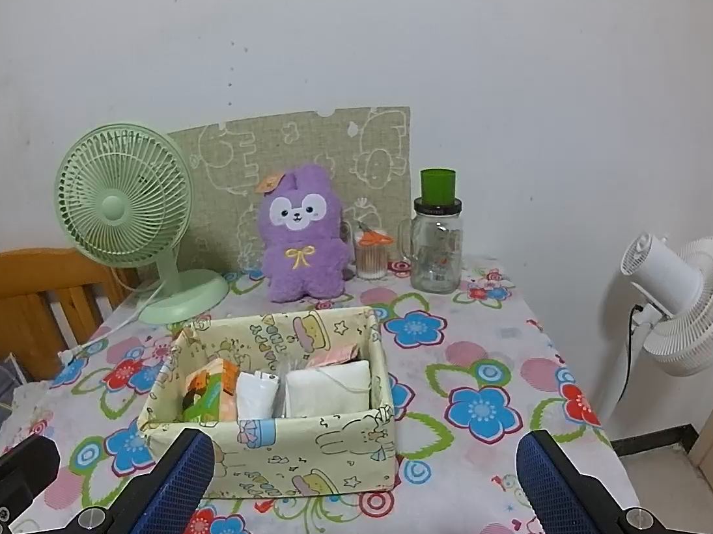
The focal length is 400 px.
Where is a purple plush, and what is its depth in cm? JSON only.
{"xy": [307, 255], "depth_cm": 59.3}
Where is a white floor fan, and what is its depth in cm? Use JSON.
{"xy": [698, 290], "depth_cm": 53.9}
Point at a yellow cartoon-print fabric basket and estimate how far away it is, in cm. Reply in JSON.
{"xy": [329, 454], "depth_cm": 28.3}
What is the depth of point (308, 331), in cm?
39.4
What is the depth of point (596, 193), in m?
0.661
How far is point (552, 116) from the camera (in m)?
0.593
